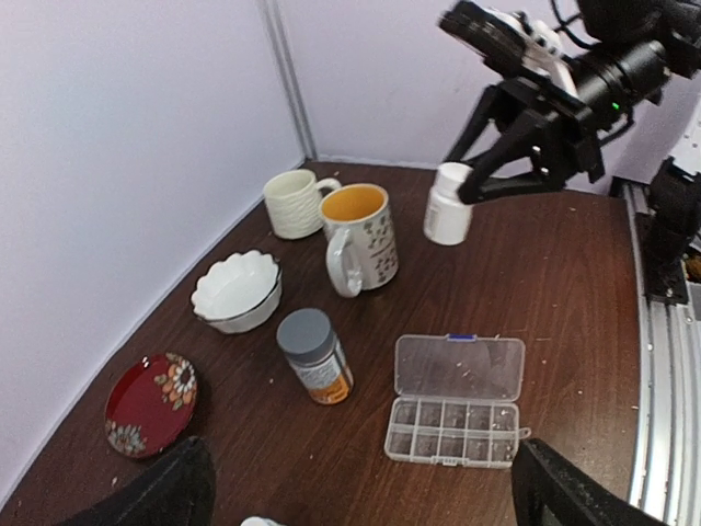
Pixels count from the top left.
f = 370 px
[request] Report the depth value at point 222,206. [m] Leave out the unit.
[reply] 0.701
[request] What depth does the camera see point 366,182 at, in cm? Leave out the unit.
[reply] 72.1
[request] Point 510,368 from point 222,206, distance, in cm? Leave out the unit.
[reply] 60.7
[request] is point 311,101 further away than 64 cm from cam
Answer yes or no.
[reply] yes
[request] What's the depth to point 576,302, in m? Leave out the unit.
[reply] 0.419
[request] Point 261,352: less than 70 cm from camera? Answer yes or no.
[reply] yes
